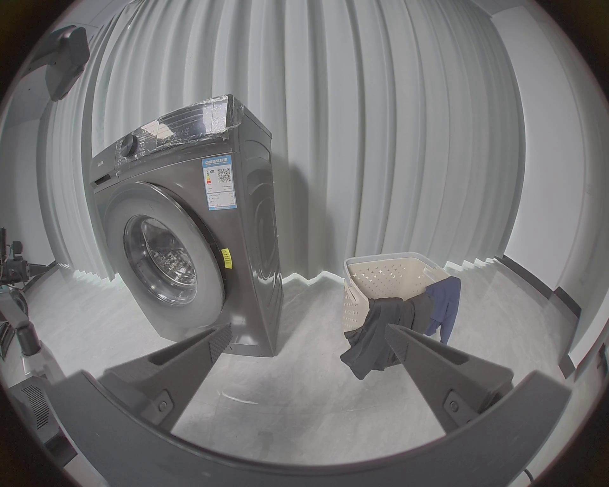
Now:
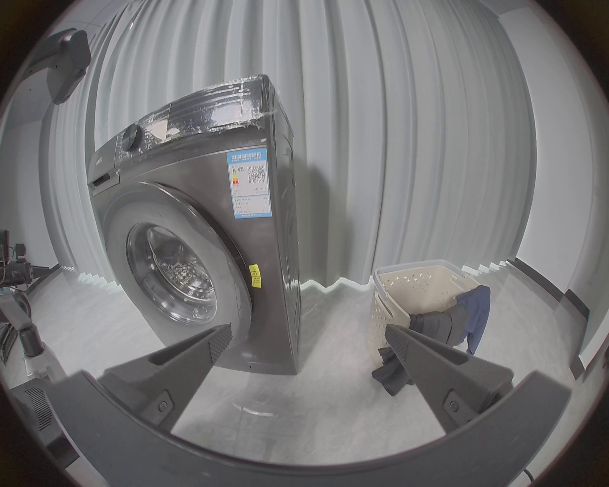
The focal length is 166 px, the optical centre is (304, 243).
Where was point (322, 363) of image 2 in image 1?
[299, 348]
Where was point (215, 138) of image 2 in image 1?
[193, 147]
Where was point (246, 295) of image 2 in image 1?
[218, 275]
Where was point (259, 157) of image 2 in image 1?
[225, 162]
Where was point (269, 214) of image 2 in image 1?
[235, 206]
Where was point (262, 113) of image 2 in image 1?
[226, 127]
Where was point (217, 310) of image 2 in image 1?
[197, 292]
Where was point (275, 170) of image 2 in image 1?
[240, 171]
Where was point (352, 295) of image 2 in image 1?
[333, 287]
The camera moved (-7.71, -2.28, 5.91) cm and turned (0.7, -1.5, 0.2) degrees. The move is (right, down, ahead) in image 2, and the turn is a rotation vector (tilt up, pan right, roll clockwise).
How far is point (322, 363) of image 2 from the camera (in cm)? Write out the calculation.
Match in image 1: (299, 348)
Lens distortion: too large to triangulate
Estimated depth ≈ 56.4 cm
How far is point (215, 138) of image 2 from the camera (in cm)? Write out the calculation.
Match in image 1: (193, 147)
Lens distortion: too large to triangulate
Estimated depth ≈ 21.4 cm
